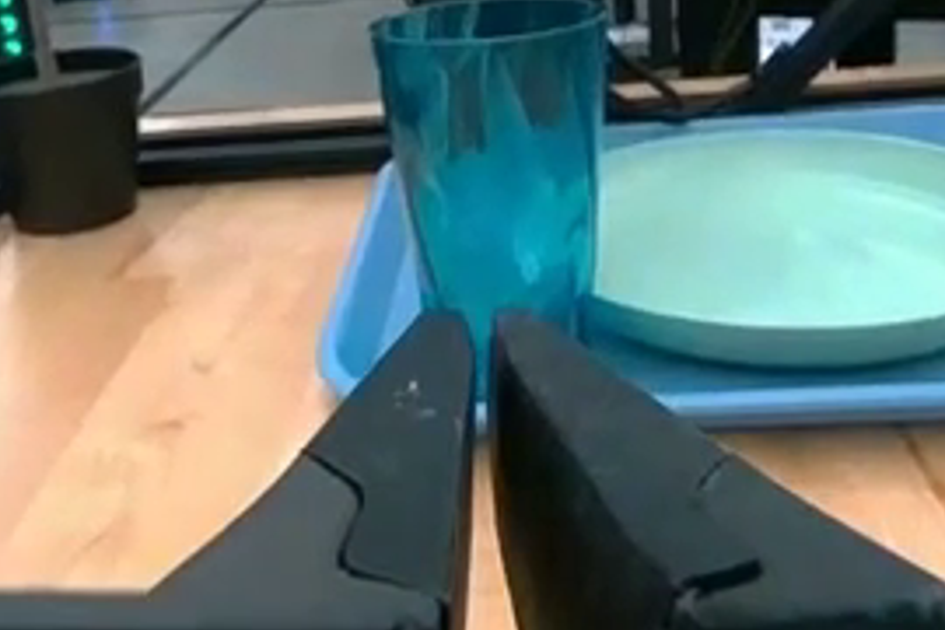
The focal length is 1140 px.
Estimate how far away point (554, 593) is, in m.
0.085
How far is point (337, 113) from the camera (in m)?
0.870
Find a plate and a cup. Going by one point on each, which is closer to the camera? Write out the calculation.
Plate: pixel (810, 250), depth ≈ 56.4 cm
Cup: pixel (491, 61), depth ≈ 39.7 cm
Compare the depths: 39.7 < 56.4
Closer: cup
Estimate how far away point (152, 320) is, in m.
0.591
